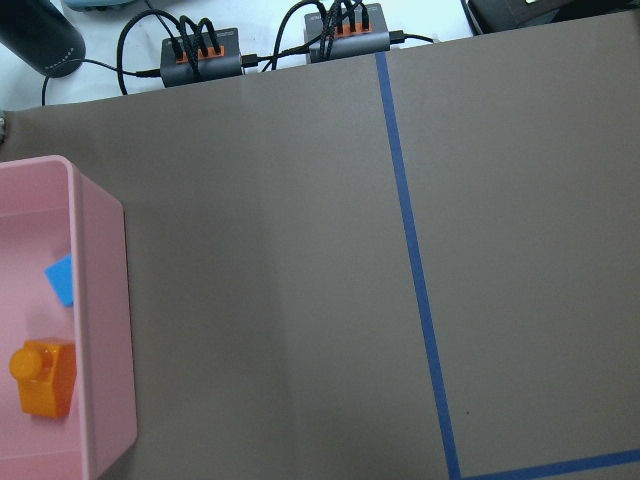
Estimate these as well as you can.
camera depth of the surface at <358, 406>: 0.404 metres
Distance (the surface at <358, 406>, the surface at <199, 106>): 0.318 metres
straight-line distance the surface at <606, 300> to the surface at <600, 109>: 0.180 metres
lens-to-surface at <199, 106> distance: 0.452 metres
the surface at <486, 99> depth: 0.443 metres
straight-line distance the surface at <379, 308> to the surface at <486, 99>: 0.225 metres
